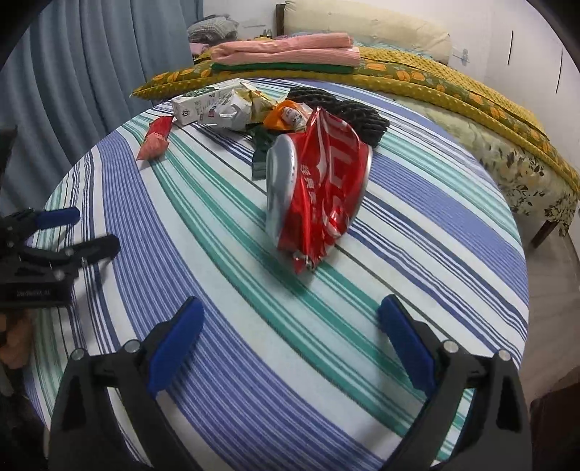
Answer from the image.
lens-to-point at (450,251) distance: 5 inches
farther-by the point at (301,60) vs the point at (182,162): 6 inches
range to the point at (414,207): 6 inches
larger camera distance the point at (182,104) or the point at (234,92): The point at (182,104)
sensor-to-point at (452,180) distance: 7 inches
